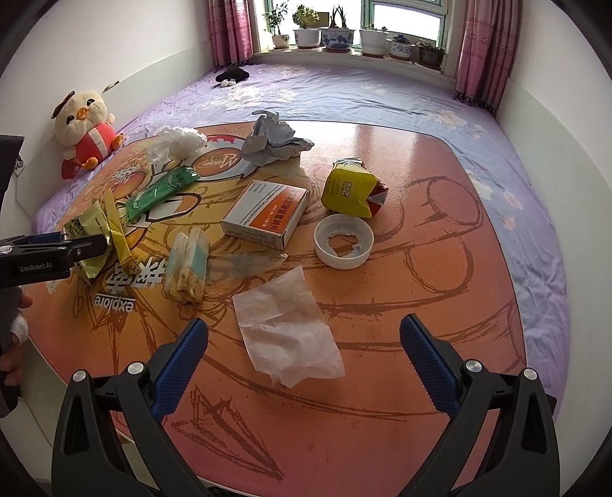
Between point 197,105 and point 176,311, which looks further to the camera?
point 197,105

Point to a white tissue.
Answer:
(287,328)

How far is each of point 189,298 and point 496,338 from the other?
0.204m

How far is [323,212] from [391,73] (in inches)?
63.88

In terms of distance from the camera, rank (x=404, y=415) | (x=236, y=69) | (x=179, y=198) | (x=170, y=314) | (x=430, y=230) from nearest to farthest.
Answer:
(x=404, y=415)
(x=170, y=314)
(x=430, y=230)
(x=179, y=198)
(x=236, y=69)

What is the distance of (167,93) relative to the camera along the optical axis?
1.157 m

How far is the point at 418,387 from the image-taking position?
0.343 ft

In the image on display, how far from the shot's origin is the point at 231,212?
165 millimetres

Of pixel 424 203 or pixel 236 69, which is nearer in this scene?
pixel 424 203

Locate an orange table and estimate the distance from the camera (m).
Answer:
(382, 401), 0.102 m

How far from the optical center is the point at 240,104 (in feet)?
3.188

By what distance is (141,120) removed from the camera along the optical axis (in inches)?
39.21

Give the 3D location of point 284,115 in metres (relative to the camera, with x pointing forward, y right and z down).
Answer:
(0.860, -0.089, -0.568)

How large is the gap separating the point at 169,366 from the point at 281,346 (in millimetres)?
62

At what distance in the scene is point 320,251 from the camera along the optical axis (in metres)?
0.150

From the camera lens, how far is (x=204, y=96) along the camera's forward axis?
1.127 m

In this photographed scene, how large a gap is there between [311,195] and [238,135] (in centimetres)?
16.8

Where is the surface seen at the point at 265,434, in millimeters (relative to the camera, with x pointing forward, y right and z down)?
(95, -21, 96)

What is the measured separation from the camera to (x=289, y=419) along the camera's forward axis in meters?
0.100

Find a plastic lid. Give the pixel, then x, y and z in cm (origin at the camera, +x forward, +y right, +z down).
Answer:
(344,241), at (16.5, 2.7, -0.8)
